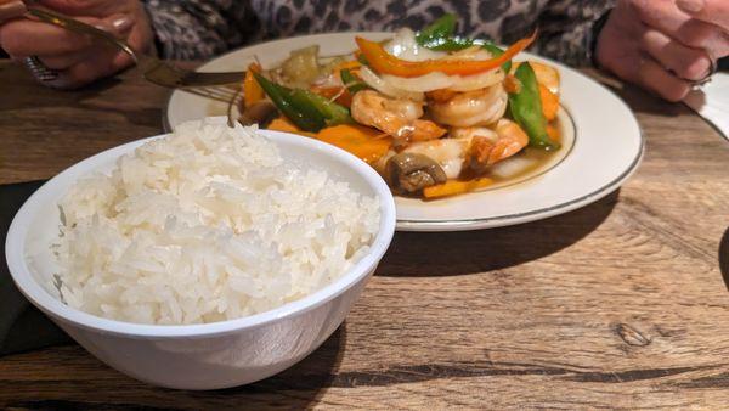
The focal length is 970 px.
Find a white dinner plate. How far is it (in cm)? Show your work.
Location: (503, 204)
Opposite edges: (175, 91), (631, 172)
Span in the image = √((631 − 175)² + (172 − 91)²) = 463 px
Physical span ≈ 23.7 cm
Distance from the camera = focal length × physical span ÷ span in the image = 970 × 23.7 ÷ 463 = 49.7 cm
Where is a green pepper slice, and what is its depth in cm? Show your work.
Location: (530, 108)
Opposite edges: (519, 65), (541, 147)
Span in the image = √((541 − 519)² + (147 − 65)²) = 85 px
Physical span ≈ 4.7 cm
Distance from the camera = focal length × physical span ÷ span in the image = 970 × 4.7 ÷ 85 = 53.6 cm
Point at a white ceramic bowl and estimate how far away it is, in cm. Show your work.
Location: (209, 339)
Opposite edges: (27, 296), (366, 281)
Span in the image = √((366 − 27)² + (296 − 281)²) = 339 px
Physical span ≈ 12.4 cm
Distance from the camera = focal length × physical span ÷ span in the image = 970 × 12.4 ÷ 339 = 35.5 cm
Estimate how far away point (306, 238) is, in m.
0.368
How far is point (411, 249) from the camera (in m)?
0.466
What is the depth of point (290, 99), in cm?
53.4
